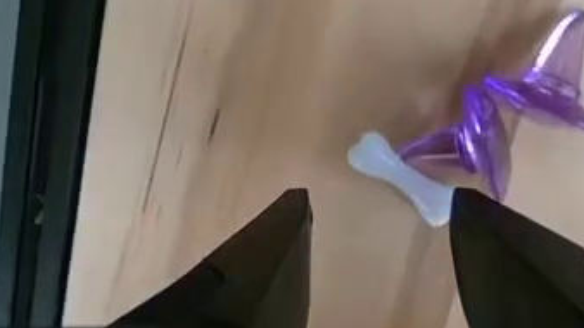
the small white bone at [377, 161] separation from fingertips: 0.6 in
